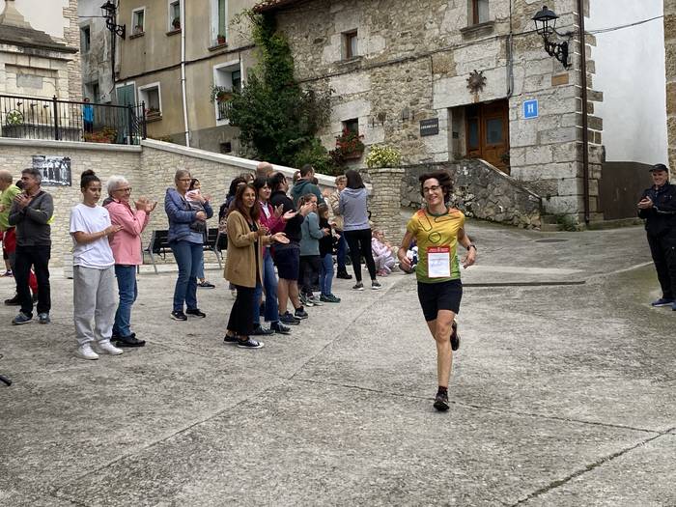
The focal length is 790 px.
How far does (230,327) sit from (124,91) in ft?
81.8

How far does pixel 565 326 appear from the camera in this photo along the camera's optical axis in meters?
8.30

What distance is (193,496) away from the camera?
12.9 ft

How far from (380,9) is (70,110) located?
903cm

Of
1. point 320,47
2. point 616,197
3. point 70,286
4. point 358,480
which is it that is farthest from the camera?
point 320,47

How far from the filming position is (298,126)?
78.6ft

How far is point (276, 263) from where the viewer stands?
847cm

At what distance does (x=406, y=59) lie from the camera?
71.3ft

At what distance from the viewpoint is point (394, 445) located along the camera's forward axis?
15.3 ft

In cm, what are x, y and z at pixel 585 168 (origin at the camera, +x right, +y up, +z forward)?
(589, 202, 1880)

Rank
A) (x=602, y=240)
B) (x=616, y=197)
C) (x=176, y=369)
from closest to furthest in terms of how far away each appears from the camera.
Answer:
(x=176, y=369), (x=602, y=240), (x=616, y=197)

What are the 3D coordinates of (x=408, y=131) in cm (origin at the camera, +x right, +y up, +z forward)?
(195, 335, 2175)

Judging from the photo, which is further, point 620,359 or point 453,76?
point 453,76

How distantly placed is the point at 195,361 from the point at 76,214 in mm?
1626

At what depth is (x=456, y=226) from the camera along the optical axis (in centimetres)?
573

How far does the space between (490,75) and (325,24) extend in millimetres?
6126

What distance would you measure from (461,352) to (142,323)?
350cm

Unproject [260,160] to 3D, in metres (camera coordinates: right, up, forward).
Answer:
(-2.32, 2.77, 23.59)

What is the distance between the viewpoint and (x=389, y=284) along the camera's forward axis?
39.5 feet

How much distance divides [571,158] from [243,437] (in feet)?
51.0

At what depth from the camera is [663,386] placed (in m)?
5.91

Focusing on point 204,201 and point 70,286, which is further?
point 70,286
